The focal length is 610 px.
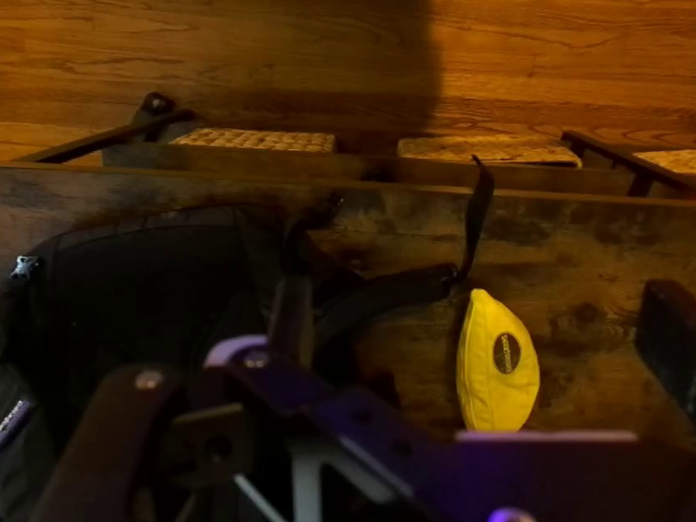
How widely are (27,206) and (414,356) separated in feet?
1.527

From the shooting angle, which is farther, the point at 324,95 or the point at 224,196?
the point at 324,95

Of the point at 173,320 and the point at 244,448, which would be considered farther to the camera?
the point at 173,320

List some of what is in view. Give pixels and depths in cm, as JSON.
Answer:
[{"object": "tabletop", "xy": [658, 245], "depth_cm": 66.0}, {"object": "bag strap", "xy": [402, 290], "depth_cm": 63.2}]

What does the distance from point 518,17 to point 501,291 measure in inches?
34.75

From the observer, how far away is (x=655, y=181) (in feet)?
2.966

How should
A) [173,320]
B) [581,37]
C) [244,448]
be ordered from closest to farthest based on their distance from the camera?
1. [244,448]
2. [173,320]
3. [581,37]

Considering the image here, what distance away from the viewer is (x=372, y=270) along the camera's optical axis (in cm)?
68.2

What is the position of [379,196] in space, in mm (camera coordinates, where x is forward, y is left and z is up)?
(654, -34, 70)

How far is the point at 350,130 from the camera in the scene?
1.423 metres

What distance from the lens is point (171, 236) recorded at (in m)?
0.619

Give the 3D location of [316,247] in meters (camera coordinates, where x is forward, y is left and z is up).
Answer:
(0.635, 0.033, 0.014)

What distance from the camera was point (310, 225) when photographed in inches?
26.13

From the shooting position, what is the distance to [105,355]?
611 millimetres

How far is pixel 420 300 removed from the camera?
0.640 meters

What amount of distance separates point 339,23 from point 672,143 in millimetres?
830

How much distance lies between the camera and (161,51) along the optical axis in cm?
136.9

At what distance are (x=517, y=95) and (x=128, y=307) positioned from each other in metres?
1.074
